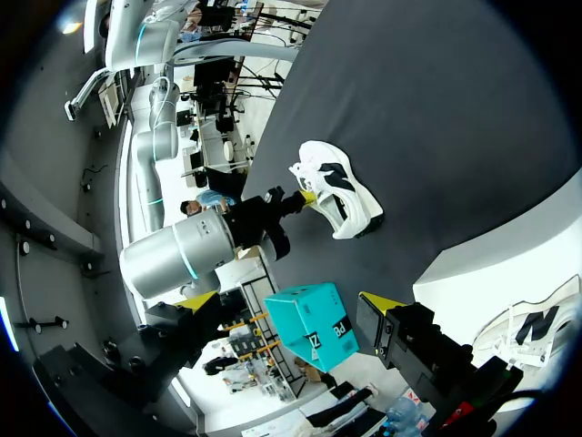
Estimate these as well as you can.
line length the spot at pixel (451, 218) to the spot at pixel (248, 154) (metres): 3.172
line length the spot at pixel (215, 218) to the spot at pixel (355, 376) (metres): 2.894
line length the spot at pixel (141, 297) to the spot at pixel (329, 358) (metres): 0.564
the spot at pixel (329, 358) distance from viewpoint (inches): 19.8
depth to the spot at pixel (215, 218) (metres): 0.279
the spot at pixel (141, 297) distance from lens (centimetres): 21.6
